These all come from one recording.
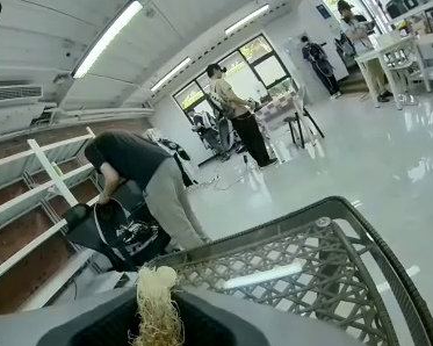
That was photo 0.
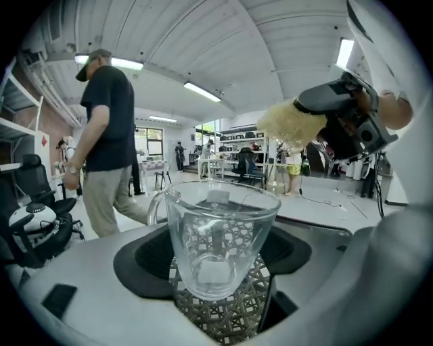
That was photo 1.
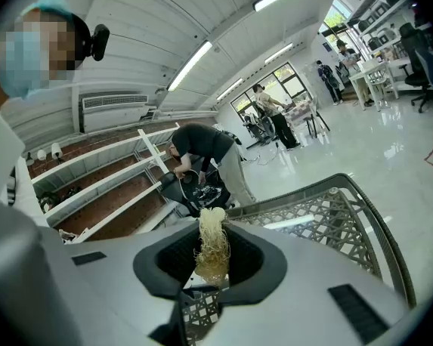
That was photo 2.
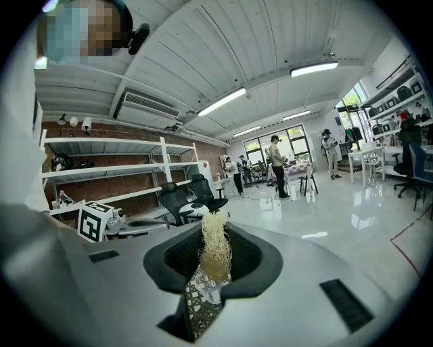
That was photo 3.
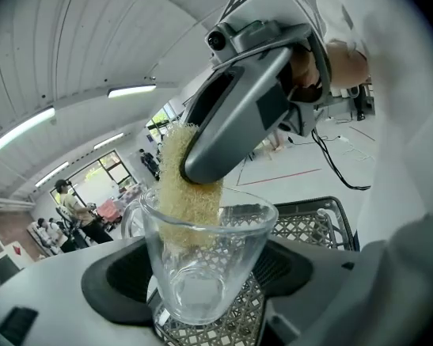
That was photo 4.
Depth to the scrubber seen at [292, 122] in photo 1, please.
Maybe 8 cm.

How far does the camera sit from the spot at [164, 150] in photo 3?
189 cm, roughly.

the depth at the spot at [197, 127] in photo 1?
Somewhere near 535 cm.

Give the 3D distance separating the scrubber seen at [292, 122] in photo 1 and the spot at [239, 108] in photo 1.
That's roughly 442 cm.

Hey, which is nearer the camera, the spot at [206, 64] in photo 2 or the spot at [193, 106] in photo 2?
Pretty sure it's the spot at [206, 64] in photo 2.

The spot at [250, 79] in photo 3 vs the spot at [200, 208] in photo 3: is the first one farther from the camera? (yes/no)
yes

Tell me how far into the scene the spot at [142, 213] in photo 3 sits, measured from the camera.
165 cm.

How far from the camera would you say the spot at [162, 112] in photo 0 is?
514 cm, roughly.

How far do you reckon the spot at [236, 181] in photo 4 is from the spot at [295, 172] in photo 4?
Roughly 98 cm in a straight line.

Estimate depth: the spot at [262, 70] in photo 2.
Close to 369 cm.

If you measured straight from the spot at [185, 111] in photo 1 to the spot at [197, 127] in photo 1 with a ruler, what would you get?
Somewhere around 156 cm.

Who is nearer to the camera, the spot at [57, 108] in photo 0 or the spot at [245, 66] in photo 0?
The nearer one is the spot at [57, 108] in photo 0.

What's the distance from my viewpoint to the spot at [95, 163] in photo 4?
361 cm or so.

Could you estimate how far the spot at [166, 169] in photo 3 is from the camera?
Around 187 cm.

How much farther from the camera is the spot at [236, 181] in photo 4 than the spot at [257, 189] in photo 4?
47 cm.

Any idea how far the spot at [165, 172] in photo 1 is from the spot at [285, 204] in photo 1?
That's roughly 283 cm.

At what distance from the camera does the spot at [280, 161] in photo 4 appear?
About 200 cm.

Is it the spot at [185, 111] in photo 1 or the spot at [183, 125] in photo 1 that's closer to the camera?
The spot at [185, 111] in photo 1 is closer to the camera.

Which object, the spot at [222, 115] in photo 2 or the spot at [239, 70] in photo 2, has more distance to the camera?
The spot at [222, 115] in photo 2 is the more distant one.

